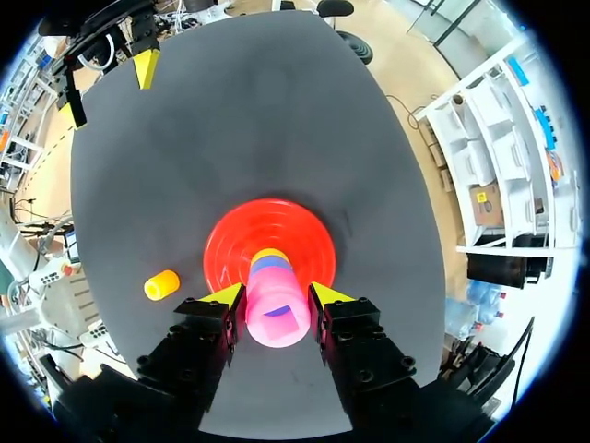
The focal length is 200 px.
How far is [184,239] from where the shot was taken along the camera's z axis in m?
0.242

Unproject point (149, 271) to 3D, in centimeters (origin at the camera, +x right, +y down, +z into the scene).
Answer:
(-20.1, 8.4, 23.4)

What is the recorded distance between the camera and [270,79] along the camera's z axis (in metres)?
0.264

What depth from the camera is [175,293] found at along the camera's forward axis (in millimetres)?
235

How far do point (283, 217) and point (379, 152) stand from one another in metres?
0.185

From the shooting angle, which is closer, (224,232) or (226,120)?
(224,232)

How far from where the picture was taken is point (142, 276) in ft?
0.761

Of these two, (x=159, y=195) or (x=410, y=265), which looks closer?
(x=159, y=195)

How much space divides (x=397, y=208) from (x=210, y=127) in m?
0.309

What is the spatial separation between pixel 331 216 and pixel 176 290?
0.784 ft

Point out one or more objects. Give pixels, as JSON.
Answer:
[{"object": "pink cylinder", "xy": [277, 313]}]

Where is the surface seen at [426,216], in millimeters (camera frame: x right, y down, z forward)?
(245, 1, 271)

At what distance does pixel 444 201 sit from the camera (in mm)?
1074

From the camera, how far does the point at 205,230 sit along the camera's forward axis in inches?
9.65

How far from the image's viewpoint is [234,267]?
0.734 feet

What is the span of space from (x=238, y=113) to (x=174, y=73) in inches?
7.15

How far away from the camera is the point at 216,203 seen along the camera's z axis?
0.248 metres

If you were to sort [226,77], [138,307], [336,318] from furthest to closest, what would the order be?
[226,77] → [138,307] → [336,318]
